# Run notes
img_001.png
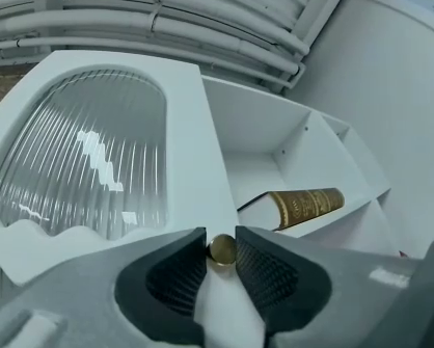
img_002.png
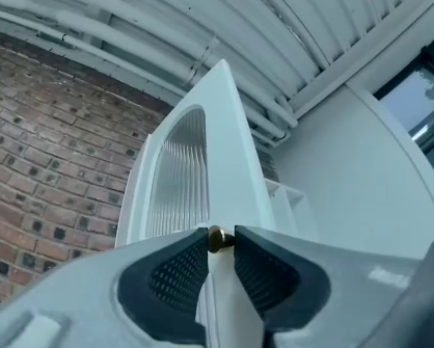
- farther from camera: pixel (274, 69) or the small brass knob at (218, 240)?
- Pixel (274, 69).
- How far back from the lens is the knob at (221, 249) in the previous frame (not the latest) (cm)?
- 11.6 centimetres.
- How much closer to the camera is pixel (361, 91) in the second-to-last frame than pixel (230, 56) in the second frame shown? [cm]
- 40.0 centimetres.
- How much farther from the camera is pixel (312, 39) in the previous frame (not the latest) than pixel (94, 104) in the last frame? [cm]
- 17.0 centimetres.
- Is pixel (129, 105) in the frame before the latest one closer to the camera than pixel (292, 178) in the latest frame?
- Yes.
